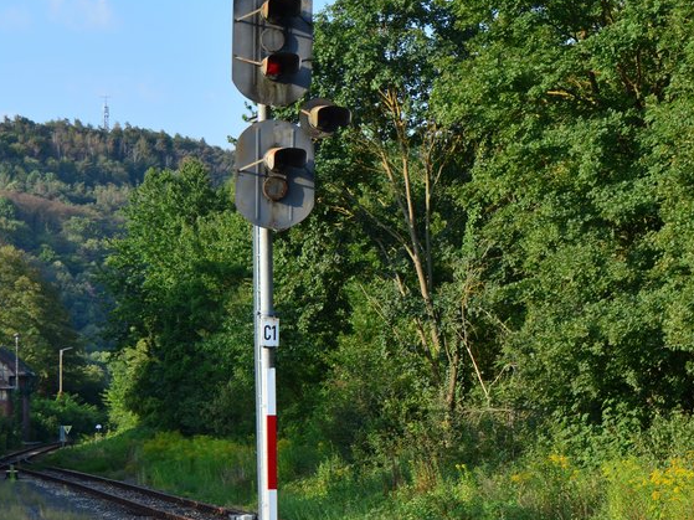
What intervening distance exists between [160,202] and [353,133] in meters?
33.3

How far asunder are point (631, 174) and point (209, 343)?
1918cm

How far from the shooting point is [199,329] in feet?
147

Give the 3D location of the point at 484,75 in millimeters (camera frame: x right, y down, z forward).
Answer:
(2764, -3708, 24885)

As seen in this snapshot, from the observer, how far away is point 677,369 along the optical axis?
73.9ft

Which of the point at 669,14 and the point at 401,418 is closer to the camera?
the point at 669,14

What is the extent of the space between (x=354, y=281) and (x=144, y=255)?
21.3 m

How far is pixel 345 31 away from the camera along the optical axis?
30379 millimetres

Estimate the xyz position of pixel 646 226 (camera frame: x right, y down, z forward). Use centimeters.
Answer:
(587, -66, 2406)

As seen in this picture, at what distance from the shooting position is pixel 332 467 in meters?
30.6

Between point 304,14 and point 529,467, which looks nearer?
point 304,14

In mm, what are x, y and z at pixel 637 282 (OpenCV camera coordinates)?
(5341, 409, 22544)

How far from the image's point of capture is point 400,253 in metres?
32.4

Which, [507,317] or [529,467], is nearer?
[529,467]

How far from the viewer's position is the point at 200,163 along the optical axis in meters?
74.7

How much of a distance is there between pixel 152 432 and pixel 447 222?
83.4 ft

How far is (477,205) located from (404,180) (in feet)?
10.3

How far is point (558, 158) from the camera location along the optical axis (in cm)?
2477

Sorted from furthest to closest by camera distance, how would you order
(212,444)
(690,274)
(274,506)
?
(212,444), (690,274), (274,506)

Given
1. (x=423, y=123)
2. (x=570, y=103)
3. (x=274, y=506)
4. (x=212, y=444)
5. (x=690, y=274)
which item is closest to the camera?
(x=274, y=506)

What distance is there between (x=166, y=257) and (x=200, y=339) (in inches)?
276

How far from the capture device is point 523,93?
982 inches

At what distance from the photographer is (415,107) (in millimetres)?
30696
